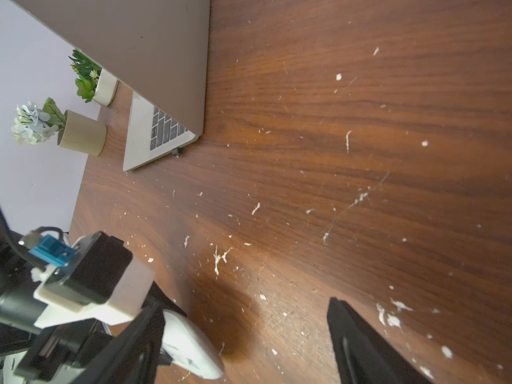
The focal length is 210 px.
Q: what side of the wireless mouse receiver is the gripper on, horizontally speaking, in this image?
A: right
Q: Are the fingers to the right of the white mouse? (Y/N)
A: Y.
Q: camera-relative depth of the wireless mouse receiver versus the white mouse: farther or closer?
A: farther
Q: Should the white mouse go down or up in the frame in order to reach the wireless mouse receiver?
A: up
